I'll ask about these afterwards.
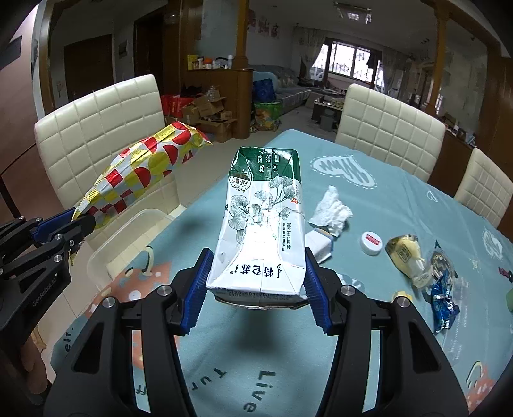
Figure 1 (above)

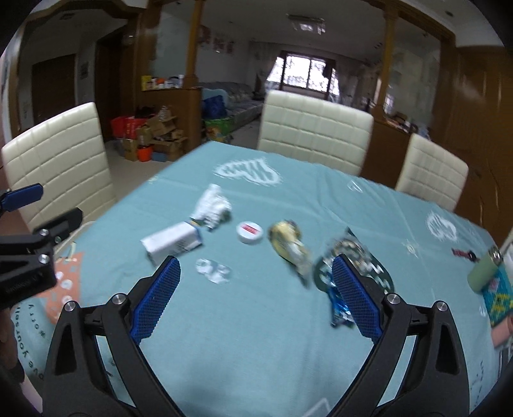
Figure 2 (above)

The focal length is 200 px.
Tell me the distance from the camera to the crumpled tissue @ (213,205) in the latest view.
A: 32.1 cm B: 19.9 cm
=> A
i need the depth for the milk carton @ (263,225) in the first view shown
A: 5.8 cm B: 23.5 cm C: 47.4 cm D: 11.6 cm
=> D
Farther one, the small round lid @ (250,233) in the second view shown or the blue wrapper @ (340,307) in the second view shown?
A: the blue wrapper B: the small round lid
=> B
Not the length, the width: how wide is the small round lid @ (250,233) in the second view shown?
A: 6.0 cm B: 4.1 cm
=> B
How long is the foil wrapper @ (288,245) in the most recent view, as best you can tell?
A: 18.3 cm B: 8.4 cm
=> B
